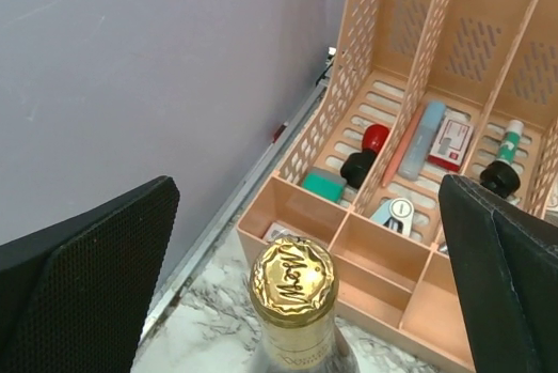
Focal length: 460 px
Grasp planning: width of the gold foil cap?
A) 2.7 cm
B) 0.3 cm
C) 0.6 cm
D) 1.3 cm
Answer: A)
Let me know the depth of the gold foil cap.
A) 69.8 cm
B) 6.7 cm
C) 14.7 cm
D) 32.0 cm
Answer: C)
